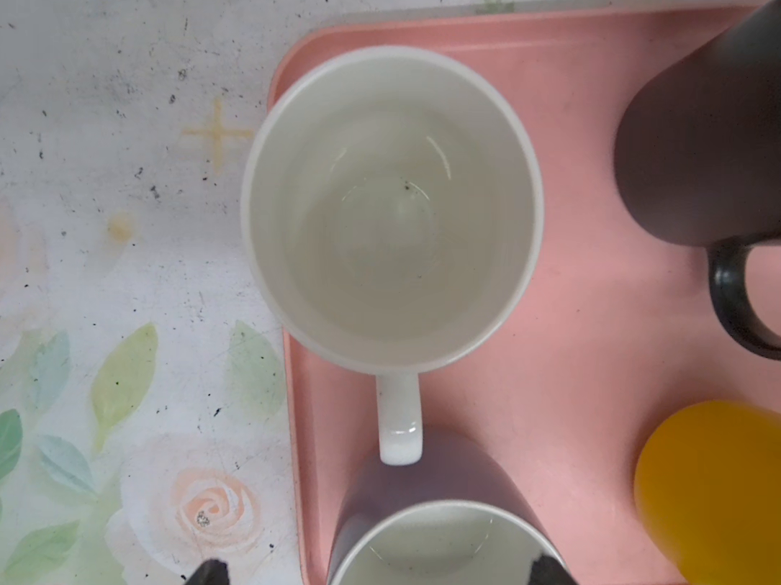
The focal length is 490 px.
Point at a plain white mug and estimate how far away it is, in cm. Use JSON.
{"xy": [391, 198], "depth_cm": 22.8}
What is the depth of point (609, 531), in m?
0.248
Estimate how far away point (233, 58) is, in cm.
22.7
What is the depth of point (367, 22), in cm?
22.5
